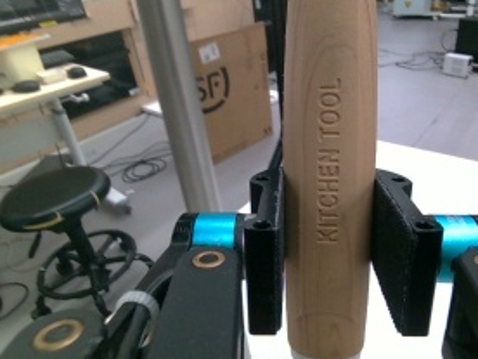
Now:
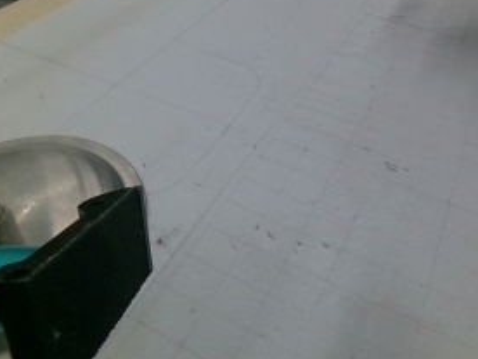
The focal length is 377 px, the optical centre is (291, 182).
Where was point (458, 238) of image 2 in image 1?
out of view
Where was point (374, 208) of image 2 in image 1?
out of view
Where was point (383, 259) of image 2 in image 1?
out of view
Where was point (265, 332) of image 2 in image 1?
out of view
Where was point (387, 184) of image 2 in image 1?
out of view
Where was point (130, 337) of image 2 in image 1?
out of view
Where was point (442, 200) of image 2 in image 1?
out of view
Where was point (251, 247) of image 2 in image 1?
out of view
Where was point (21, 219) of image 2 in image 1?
out of view
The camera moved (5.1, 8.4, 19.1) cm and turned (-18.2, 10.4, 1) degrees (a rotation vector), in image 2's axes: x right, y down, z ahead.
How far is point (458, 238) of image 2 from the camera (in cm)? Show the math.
Same point in image 1: out of view, so can't triangulate
Depth ~ 21.3 cm
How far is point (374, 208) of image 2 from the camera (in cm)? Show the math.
Same point in image 1: out of view, so can't triangulate
Depth ~ 22.3 cm
